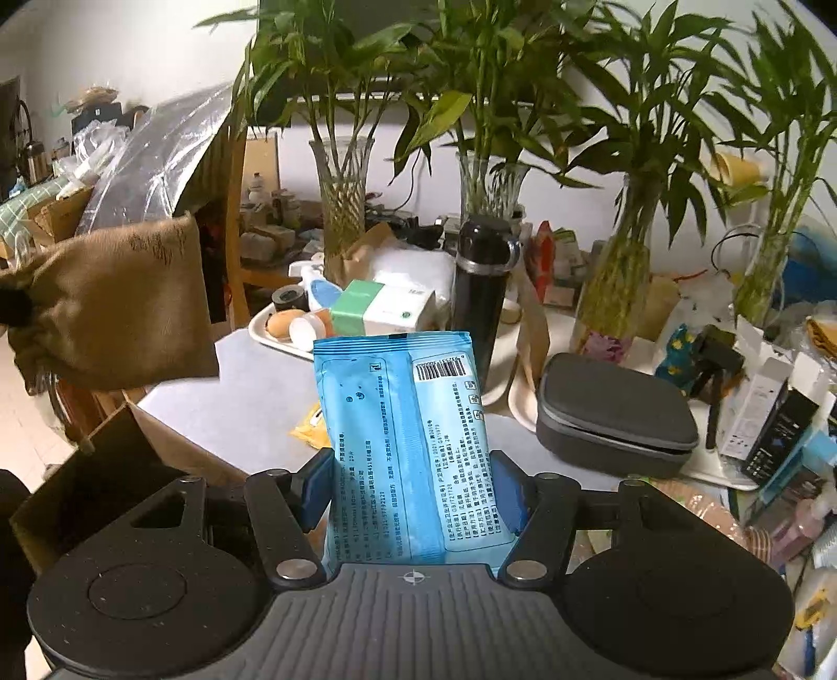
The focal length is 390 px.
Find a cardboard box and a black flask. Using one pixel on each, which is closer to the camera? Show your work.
Cardboard box: at (132, 456), depth ≈ 27.5 cm
Black flask: at (489, 249), depth ≈ 40.0 cm
Compare the depths: 27.5 < 40.0
Closer: cardboard box
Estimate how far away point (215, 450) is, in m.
0.44
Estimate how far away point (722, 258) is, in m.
0.75
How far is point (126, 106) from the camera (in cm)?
124.2
